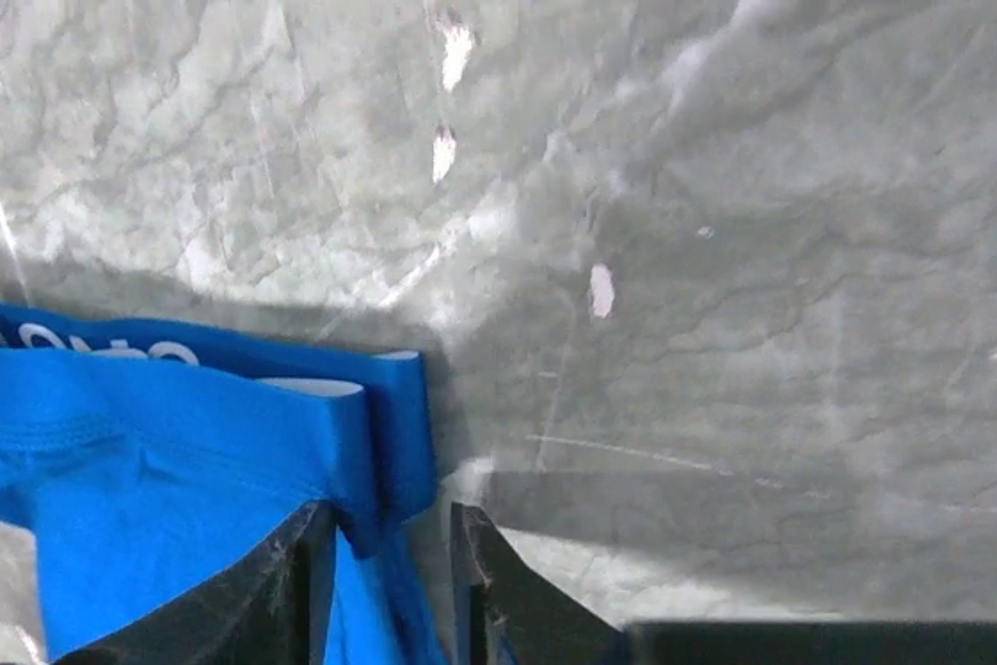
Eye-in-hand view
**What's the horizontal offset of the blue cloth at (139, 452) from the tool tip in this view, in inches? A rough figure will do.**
Left by 3 inches

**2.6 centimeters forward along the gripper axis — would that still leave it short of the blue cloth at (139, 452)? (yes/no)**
Yes

